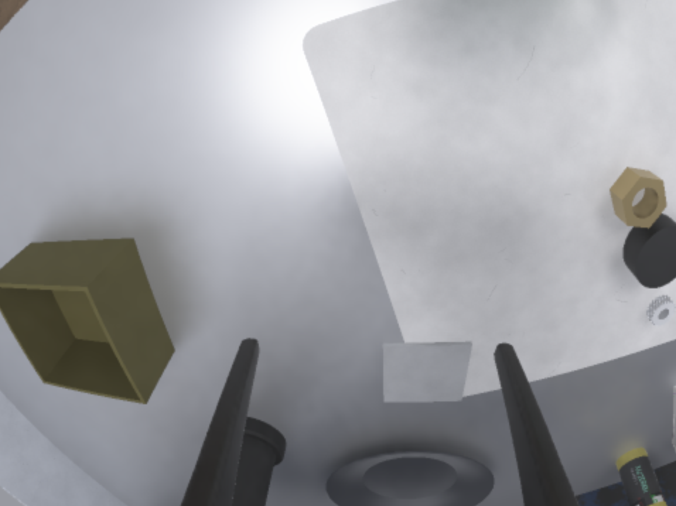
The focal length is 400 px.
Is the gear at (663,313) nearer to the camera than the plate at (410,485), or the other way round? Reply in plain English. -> From the camera's viewpoint, the closer of the plate at (410,485) and the gear at (663,313) is the gear.
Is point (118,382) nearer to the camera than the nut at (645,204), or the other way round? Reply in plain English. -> From the camera's viewpoint, the closer of the nut at (645,204) and point (118,382) is the nut at (645,204).
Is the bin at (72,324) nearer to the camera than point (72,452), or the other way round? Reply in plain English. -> From the camera's viewpoint, the closer of point (72,452) and the bin at (72,324) is the bin at (72,324).
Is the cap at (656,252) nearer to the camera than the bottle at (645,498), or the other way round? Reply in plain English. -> From the camera's viewpoint, the closer of the bottle at (645,498) and the cap at (656,252) is the cap.
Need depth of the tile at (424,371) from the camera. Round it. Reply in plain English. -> The estimated depth of the tile at (424,371) from the camera is 35 centimetres.
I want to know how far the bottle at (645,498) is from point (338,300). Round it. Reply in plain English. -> In the real scene, the bottle at (645,498) and point (338,300) are separated by 49 centimetres, point to point.
